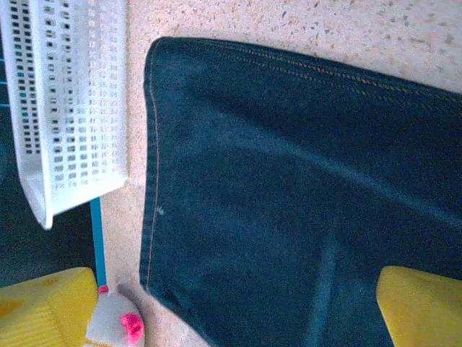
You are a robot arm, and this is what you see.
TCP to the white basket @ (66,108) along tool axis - 8.7 inches
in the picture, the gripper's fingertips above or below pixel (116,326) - above
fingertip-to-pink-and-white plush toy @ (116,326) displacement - left: 5.9 inches; down: 10.2 inches; forward: 6.6 inches
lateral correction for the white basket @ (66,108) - left
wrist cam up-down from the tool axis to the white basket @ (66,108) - up: 0.3 inches
